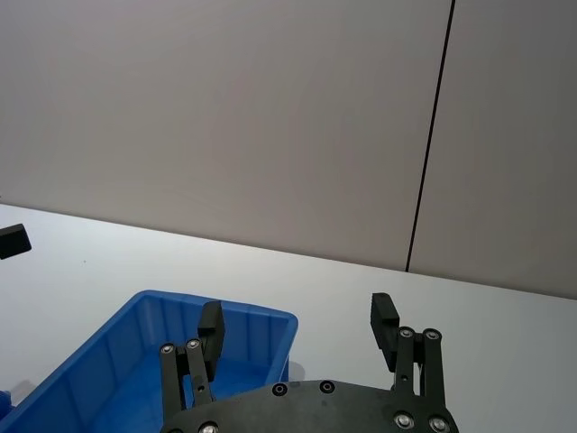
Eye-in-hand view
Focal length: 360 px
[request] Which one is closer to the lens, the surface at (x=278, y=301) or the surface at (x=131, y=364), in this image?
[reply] surface at (x=131, y=364)
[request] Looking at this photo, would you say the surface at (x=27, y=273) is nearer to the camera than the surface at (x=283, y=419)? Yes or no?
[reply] No
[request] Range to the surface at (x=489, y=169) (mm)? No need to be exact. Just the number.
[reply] 474
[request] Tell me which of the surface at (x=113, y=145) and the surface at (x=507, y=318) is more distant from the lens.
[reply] surface at (x=113, y=145)
